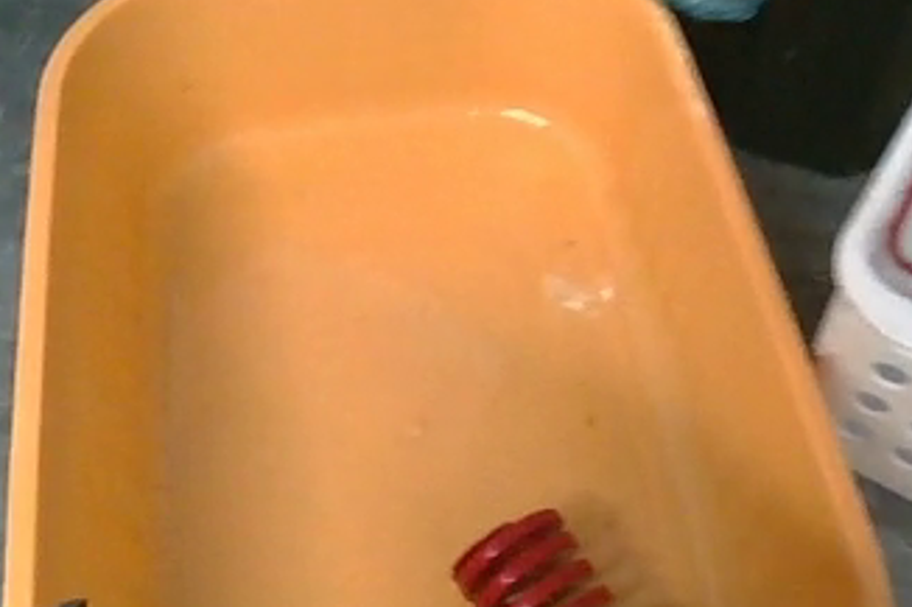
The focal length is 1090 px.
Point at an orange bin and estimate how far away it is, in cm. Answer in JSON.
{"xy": [331, 320], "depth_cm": 30.7}
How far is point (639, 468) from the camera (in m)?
0.286
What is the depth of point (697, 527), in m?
0.276
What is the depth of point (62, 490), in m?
0.221
